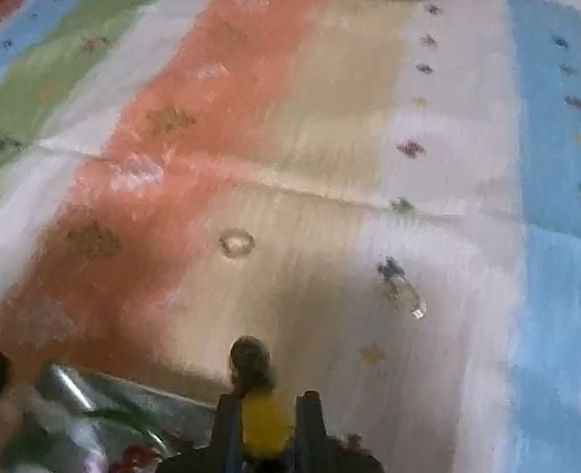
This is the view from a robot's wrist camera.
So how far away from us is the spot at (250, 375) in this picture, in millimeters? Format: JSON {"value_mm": 126}
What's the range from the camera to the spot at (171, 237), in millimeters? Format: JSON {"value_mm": 347}
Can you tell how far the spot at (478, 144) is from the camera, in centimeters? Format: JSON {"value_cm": 39.7}
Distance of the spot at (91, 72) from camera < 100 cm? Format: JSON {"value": true}
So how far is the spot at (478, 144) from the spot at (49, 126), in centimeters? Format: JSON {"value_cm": 34.9}
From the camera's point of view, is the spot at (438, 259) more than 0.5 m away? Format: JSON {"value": false}
